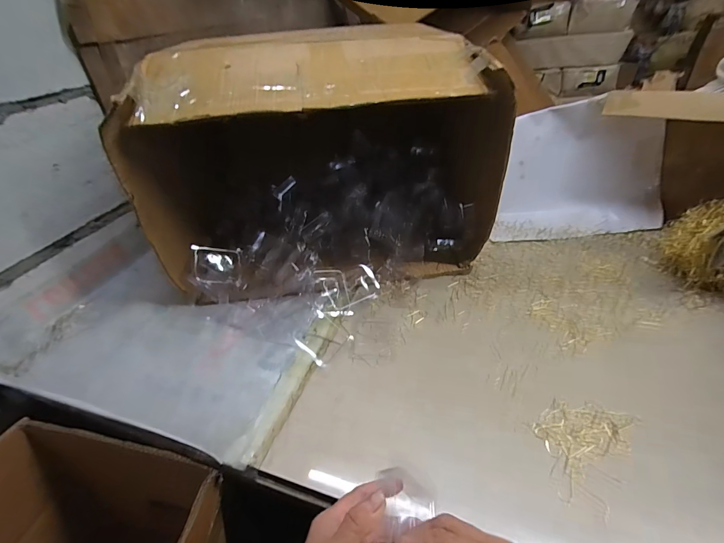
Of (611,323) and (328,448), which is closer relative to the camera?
(328,448)

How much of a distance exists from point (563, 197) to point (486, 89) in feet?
1.452

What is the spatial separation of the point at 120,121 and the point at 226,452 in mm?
457

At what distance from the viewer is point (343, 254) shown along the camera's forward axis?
27.10 inches

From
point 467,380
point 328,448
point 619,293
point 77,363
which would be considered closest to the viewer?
point 328,448

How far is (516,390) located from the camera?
476 millimetres

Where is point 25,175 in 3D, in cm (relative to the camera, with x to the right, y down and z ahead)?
(-53.5, -15.2, 57.0)

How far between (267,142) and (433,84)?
1.269 ft

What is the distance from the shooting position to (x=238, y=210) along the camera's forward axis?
735mm

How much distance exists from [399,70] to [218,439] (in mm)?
577

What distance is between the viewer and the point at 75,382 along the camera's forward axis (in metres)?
0.521

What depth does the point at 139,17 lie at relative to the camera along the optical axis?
27.55 inches

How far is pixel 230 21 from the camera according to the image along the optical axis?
957 mm

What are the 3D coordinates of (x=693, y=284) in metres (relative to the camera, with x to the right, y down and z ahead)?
(0.561, 0.022, 0.607)

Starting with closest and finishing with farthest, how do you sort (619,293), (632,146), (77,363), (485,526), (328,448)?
(485,526), (328,448), (77,363), (619,293), (632,146)

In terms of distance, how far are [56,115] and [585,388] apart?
916 millimetres

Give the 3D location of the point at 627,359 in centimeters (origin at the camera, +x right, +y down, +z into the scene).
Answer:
(37.5, 12.4, 50.6)

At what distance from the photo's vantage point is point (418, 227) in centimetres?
69.2

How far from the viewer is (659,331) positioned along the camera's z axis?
0.544m

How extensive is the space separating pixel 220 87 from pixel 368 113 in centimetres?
34.5

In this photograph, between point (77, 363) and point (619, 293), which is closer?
point (77, 363)

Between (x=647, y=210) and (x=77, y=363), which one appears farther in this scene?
(x=647, y=210)

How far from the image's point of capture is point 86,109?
0.644 m
